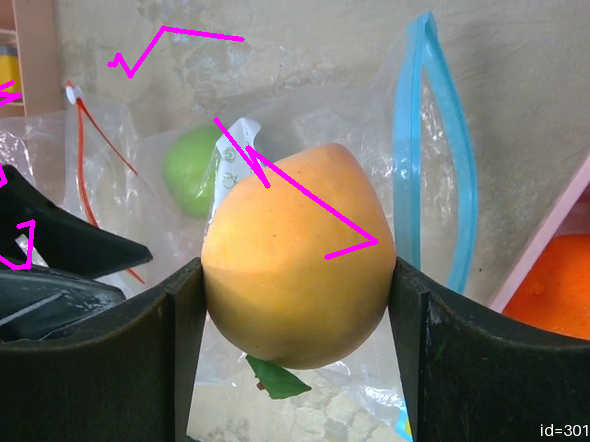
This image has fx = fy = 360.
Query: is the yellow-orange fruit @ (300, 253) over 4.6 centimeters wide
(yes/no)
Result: yes
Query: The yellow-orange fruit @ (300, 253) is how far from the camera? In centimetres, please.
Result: 11.4 centimeters
